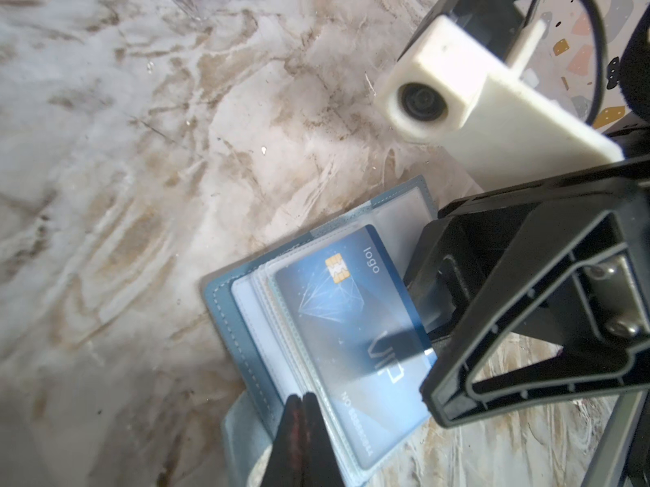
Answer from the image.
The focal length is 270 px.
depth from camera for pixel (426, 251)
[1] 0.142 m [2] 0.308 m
1
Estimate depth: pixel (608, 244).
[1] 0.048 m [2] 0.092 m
2
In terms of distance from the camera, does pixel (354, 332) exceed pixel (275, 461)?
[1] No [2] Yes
2
